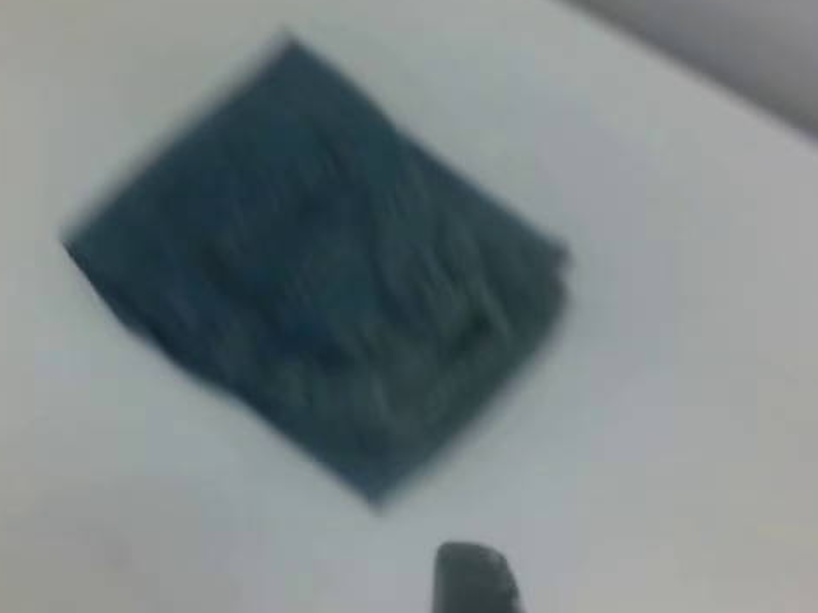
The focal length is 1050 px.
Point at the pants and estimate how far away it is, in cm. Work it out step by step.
Position in the image: (315, 271)
Edge pixels: (166, 146), (489, 400)
Span in pixels = sqrt((489 - 166)^2 + (400 - 146)^2) = 411 px
Actual span: about 26.2 cm
Distance from the camera = focal length * actual span / span in pixels = 1050 * 26.2 / 411 = 66.9 cm
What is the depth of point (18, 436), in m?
0.62
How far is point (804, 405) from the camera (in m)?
0.63
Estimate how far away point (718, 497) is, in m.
0.61
